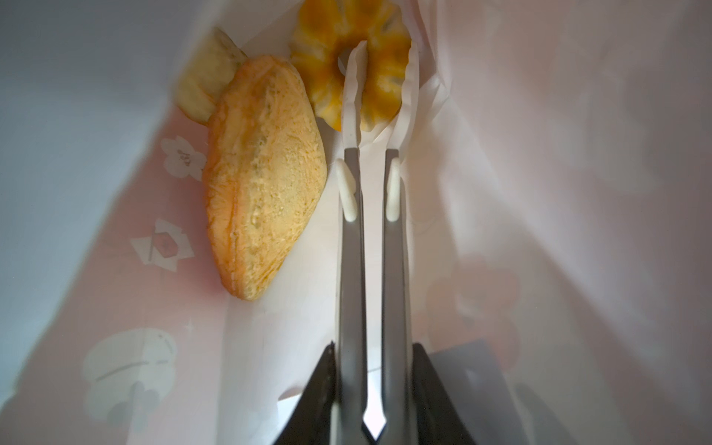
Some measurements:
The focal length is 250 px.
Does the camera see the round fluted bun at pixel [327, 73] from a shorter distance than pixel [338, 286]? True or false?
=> False
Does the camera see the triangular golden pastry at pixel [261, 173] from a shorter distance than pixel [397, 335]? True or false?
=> False
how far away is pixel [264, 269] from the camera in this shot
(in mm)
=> 176 mm
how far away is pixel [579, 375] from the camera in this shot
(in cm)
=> 14.3 cm
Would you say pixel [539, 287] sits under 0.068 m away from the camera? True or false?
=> False
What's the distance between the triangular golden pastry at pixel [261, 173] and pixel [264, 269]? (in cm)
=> 6.5 cm
